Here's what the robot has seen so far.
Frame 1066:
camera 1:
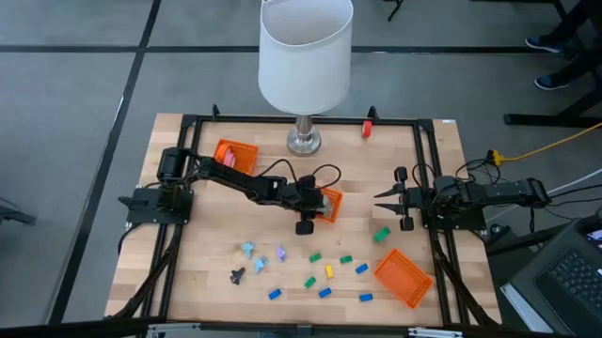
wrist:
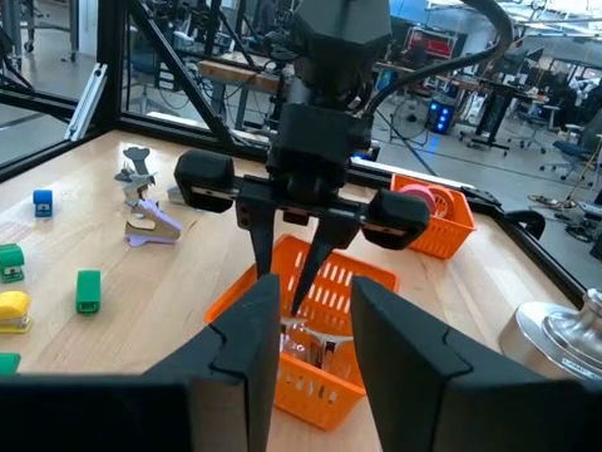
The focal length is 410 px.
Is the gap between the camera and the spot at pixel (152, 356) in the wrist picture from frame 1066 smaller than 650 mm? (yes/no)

Yes.

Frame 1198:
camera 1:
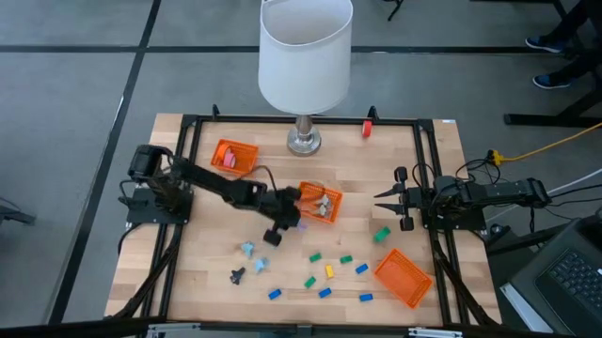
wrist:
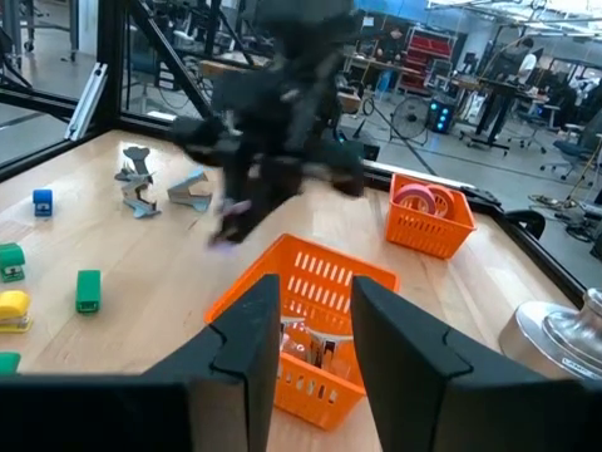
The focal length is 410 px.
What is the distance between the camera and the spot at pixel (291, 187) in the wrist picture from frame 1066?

280 mm.

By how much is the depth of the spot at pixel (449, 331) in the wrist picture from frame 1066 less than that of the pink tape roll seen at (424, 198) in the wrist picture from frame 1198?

520 mm.

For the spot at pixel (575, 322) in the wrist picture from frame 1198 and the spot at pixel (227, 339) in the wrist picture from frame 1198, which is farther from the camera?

The spot at pixel (575, 322) in the wrist picture from frame 1198.

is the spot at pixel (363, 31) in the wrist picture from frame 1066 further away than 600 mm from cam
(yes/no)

No.

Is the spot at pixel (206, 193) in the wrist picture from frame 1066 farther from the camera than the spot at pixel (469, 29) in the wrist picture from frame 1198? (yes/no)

No.

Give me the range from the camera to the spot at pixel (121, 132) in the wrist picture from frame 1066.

708 mm.

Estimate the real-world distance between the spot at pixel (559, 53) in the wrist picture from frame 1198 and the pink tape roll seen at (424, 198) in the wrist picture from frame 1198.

4102 mm.

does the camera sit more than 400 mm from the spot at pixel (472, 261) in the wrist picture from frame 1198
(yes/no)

Yes.

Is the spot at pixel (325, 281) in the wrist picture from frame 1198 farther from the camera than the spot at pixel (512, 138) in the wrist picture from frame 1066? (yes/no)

No.

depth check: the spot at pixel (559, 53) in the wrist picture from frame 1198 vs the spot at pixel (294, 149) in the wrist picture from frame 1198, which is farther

The spot at pixel (559, 53) in the wrist picture from frame 1198.

